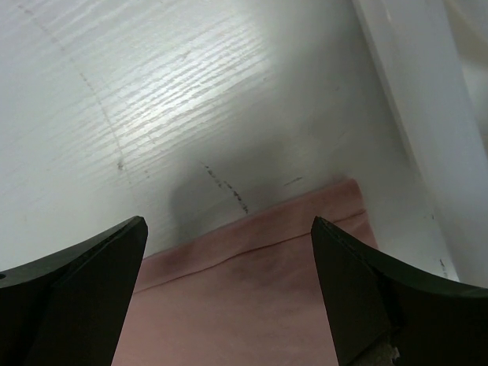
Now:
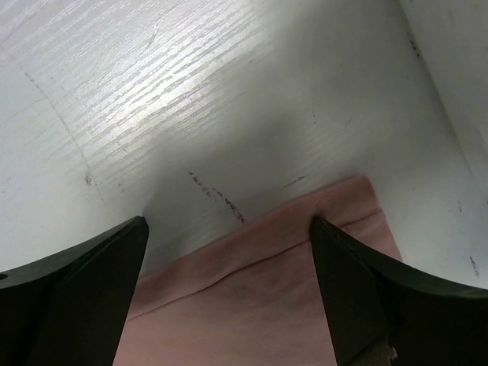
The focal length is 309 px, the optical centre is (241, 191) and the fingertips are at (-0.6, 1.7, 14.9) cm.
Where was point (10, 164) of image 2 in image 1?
[57, 147]
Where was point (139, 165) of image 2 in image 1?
[164, 156]
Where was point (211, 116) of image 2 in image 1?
[229, 120]
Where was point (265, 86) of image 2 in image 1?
[275, 99]
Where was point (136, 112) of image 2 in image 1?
[167, 112]
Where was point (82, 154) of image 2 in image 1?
[118, 143]
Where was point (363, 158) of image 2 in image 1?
[351, 166]
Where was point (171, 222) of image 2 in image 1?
[186, 207]
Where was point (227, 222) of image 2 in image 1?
[234, 211]
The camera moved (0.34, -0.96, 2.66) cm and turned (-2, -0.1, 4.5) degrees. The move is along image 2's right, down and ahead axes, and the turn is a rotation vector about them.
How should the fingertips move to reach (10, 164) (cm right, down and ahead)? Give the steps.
In image 1: (57, 147)
Lens distortion: small
Corrected for the turn = (57, 147) rotated by (2, 0.1, -4.5) degrees = (54, 151)
Parallax in x = 54 − 10 = 44 px
Pixels from centre = 54 − 241 = -187 px
Depth = (focal length × move right − pixels from centre × move ahead) / parallax = (309 × 0.34 − (-187) × 2.66) / 44 = (105.06 − (-497.42)) / 44 = 602.48 / 44 = 13.7 cm
Right of the camera ≈ -10.4 cm
Down from the camera ≈ -1.2 cm
From the fingertips = (right, down, depth) − fingertips = (-10.4, -1.2, 13.7) − (-0.6, 1.7, 14.9) = (-9.8, -2.9, -1.2) cm
Would the fingertips close on that exact spot? no
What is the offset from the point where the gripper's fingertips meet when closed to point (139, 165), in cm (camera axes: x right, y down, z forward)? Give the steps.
In image 1: (164, 156)
Lens distortion: small
Corrected for the turn = (164, 156) rotated by (2, 0.1, -4.5) degrees = (161, 151)
Parallax in x = 161 − 139 = 22 px
Pixels from centre = 161 − 241 = -80 px
Depth = (focal length × move right − pixels from centre × move ahead) / parallax = (309 × 0.34 − (-80) × 2.66) / 22 = (105.06 − (-212.8)) / 22 = 317.86 / 22 = 14.4 cm
Right of the camera = (x − centre x) × depth / focal length = (139 − 241) × 14.4 / 309 = -4.8 cm
Down from the camera = (y − centre y) × depth / focal length = (165 − 191) × 14.4 / 309 = -1.2 cm
From the fingertips = (right, down, depth) − fingertips = (-4.8, -1.2, 14.4) − (-0.6, 1.7, 14.9) = (-4.2, -2.9, -0.5) cm
Would the fingertips close on that exact spot? no
